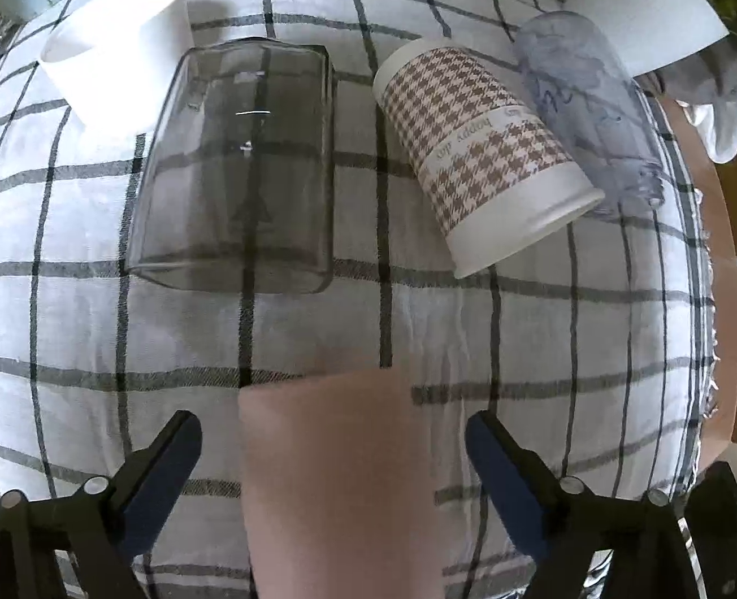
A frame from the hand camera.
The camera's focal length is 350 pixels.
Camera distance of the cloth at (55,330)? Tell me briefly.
Approximately 116 mm.
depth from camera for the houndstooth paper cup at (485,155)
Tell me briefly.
The camera is 104 mm from the houndstooth paper cup at (485,155).
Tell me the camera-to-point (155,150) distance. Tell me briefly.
87 mm from the camera.
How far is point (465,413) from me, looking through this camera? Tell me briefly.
154 mm from the camera.
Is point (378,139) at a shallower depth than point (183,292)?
Nope.
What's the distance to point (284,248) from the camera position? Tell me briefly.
It's 92 mm away.
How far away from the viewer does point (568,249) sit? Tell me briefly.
The depth is 176 mm.
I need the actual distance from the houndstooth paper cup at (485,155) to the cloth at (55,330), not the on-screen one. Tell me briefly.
Estimated: 198 mm.
